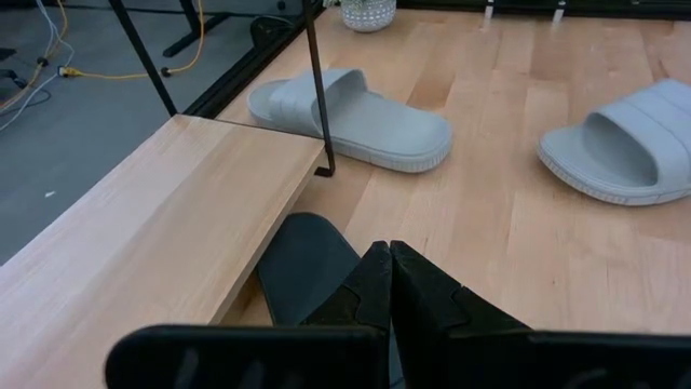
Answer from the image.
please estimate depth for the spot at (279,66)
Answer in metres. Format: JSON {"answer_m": 0.56}
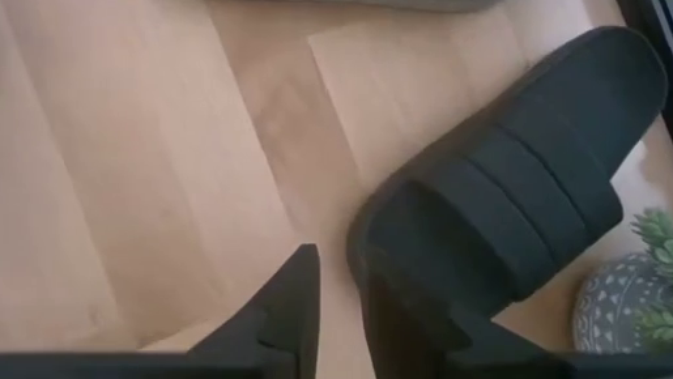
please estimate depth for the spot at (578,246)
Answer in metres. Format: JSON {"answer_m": 0.21}
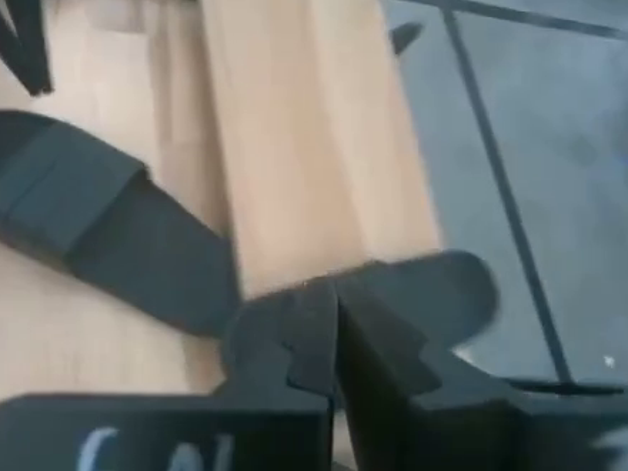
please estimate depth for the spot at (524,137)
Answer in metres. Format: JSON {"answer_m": 2.11}
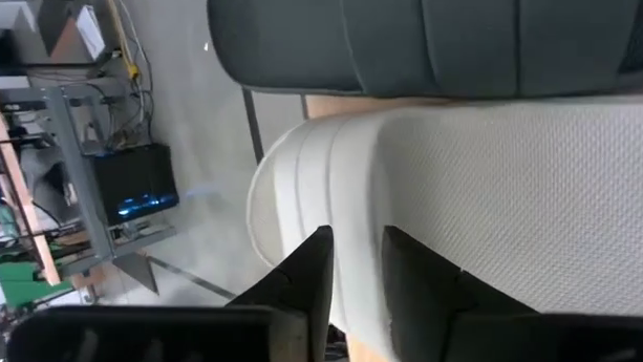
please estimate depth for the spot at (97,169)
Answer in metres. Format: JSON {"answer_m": 2.18}
